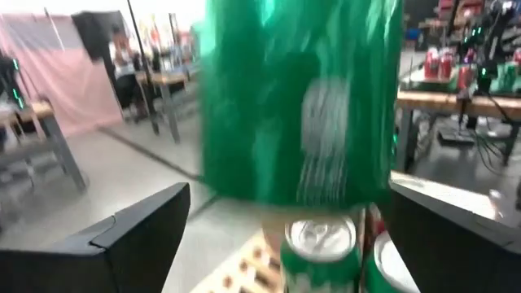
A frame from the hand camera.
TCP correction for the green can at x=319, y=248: Right: 30 mm, down: 75 mm.
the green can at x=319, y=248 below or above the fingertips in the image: Below.
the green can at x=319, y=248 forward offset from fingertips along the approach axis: 54 mm.
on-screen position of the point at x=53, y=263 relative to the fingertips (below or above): Below.
